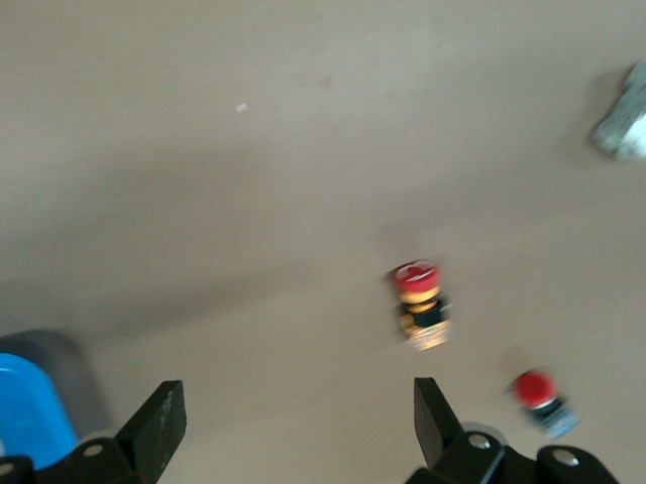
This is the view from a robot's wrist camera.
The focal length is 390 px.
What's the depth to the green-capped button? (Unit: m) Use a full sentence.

I can't spot any green-capped button.

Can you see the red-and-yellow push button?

Yes

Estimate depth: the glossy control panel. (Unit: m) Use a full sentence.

I can't spot any glossy control panel.

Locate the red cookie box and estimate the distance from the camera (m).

This photo doesn't show any red cookie box.

